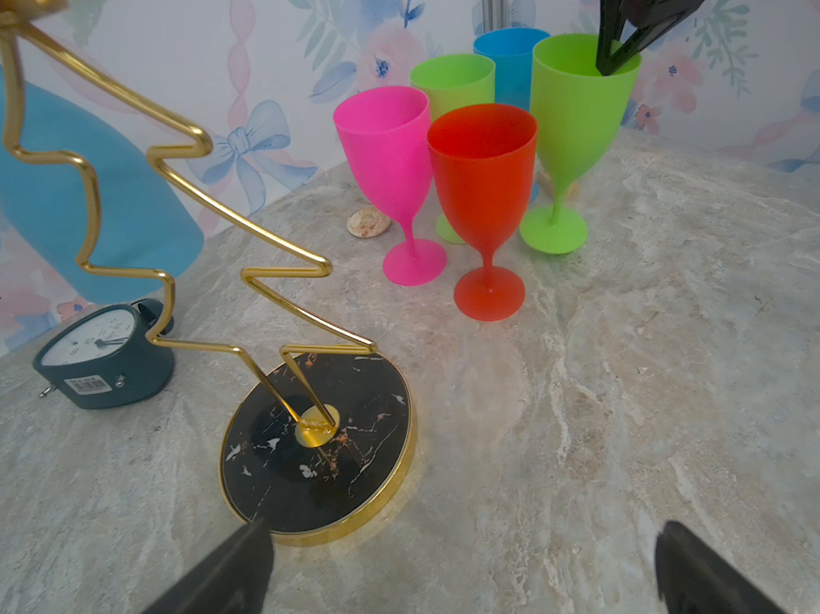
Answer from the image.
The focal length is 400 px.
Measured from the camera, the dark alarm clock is 13.3 inches away.
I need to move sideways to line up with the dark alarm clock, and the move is 11.9 inches to the left.
